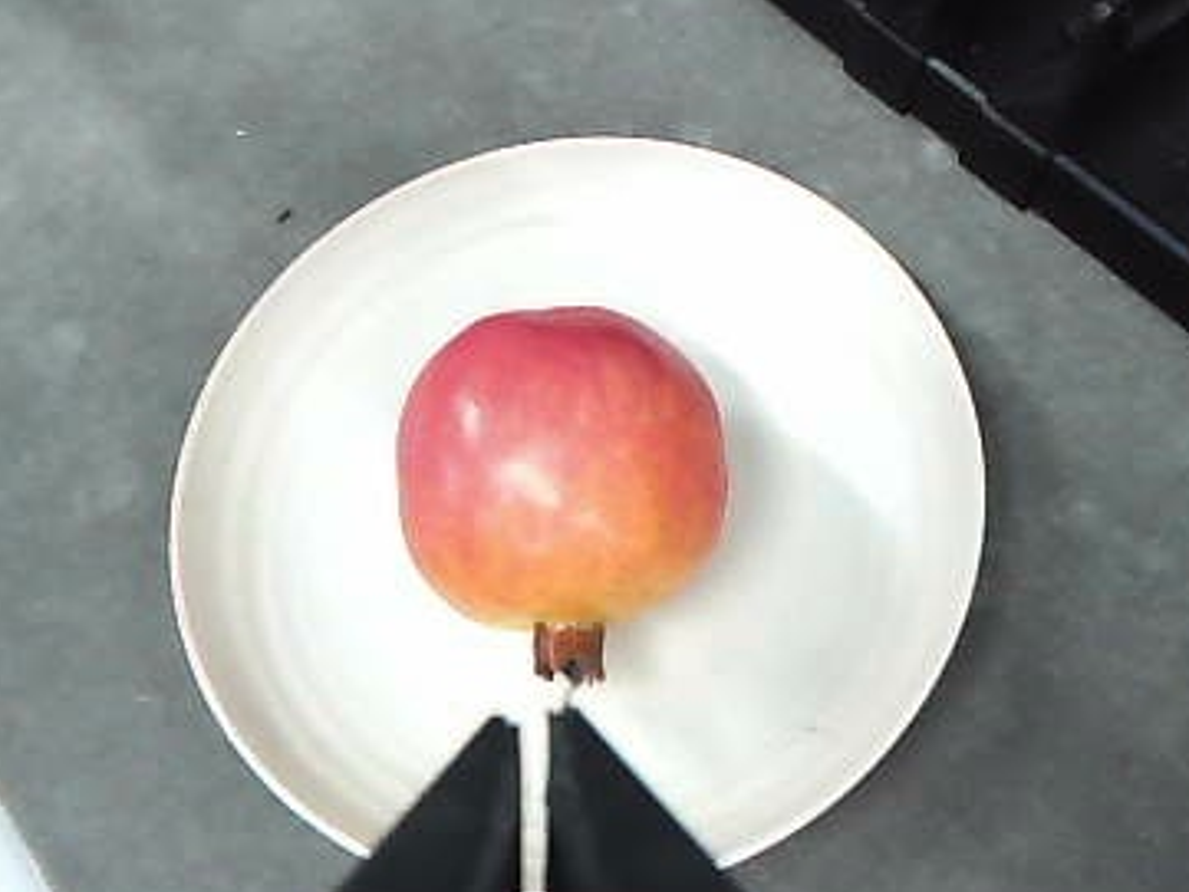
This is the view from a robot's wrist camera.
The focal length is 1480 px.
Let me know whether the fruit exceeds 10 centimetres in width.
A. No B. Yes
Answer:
A. No
